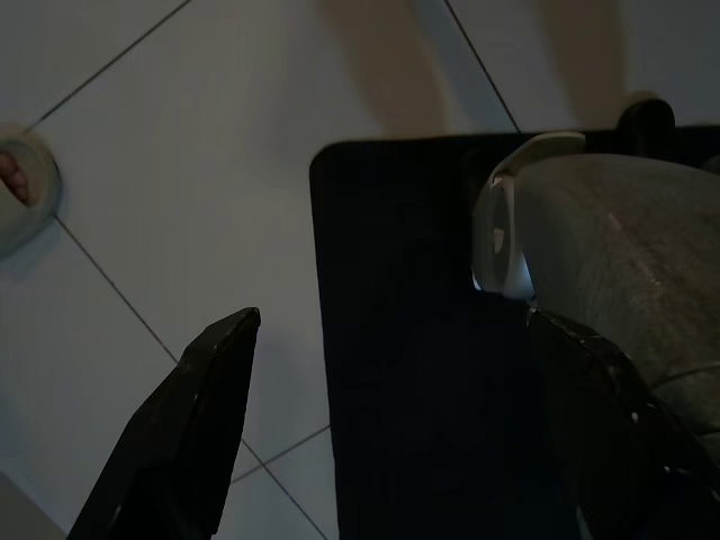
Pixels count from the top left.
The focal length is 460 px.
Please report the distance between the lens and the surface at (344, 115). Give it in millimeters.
572
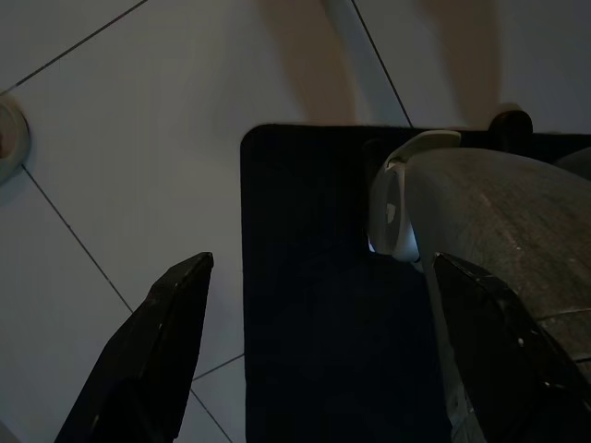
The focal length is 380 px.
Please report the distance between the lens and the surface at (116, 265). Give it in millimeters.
628
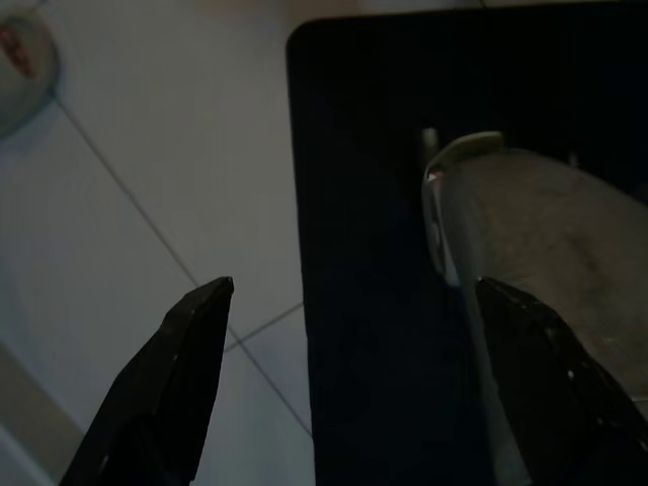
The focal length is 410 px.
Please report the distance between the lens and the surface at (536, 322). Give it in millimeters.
81
